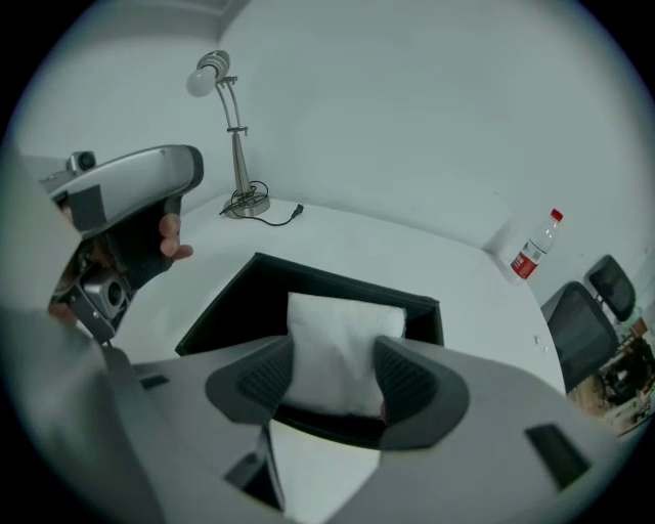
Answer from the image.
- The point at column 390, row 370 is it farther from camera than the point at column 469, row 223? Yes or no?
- no
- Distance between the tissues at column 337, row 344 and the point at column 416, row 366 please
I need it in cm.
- distance from the tissues at column 337, row 344 to the point at column 416, row 366 is roughly 6.0 centimetres
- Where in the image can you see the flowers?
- I don't see the flowers anywhere in the frame.
